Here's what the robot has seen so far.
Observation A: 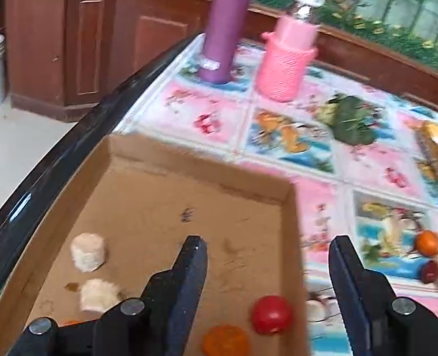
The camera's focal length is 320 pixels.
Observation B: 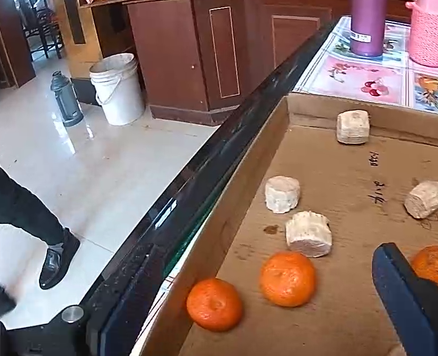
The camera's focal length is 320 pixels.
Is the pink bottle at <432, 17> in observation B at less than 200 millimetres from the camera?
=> No
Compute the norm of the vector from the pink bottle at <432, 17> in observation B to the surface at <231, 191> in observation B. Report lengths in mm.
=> ~441 millimetres
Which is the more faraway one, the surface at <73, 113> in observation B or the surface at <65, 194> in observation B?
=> That's the surface at <73, 113> in observation B.
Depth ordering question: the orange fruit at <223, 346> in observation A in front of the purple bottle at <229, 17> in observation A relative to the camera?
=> Yes
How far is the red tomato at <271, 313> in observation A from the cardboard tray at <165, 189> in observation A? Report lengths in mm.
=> I'd say 168 millimetres.
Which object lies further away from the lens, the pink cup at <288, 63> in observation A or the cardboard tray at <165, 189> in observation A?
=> The pink cup.
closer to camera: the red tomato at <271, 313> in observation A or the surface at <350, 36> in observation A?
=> It looks like the red tomato at <271, 313> in observation A is nearer.
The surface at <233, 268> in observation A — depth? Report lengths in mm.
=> The surface at <233, 268> in observation A sits about 278 millimetres away.
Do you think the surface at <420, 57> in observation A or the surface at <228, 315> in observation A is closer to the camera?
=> The surface at <228, 315> in observation A.
